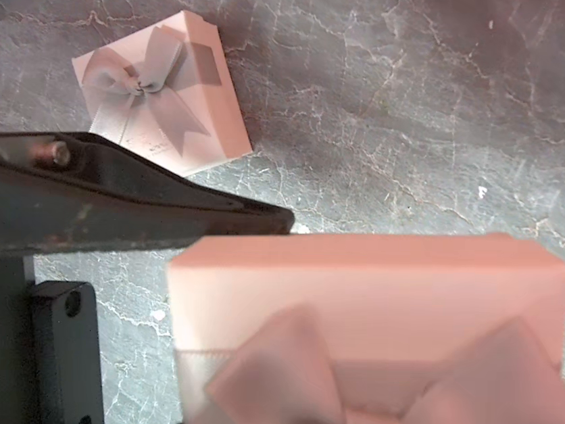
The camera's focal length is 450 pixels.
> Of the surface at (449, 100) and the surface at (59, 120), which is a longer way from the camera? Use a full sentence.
Comparing the surface at (59, 120) and the surface at (449, 100), the more distant object is the surface at (59, 120).
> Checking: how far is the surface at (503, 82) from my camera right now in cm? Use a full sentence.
Along the camera's viewing axis, the surface at (503, 82) is 21.5 centimetres out.
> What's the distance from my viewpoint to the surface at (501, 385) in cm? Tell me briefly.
The surface at (501, 385) sits 7.3 centimetres from the camera.
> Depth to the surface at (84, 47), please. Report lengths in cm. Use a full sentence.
The distance from the camera to the surface at (84, 47) is 31.0 centimetres.
